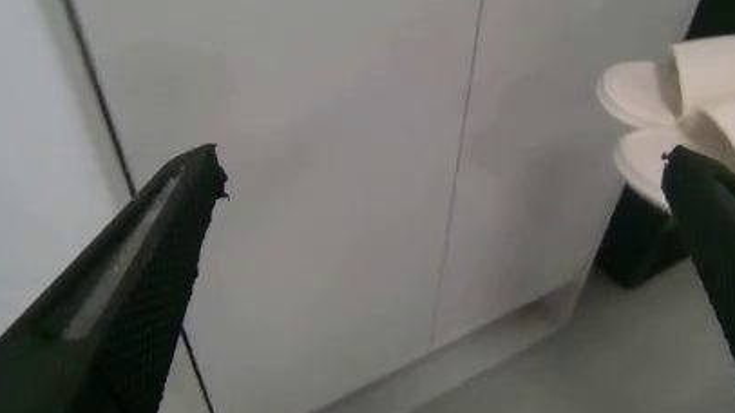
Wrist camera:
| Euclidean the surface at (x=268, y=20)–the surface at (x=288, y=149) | 3.9 inches. |
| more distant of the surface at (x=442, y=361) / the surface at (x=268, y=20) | The surface at (x=442, y=361). |
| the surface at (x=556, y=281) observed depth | 35.2 inches. |
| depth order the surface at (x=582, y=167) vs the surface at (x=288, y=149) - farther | The surface at (x=582, y=167). |
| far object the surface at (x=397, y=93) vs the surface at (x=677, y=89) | The surface at (x=397, y=93). |
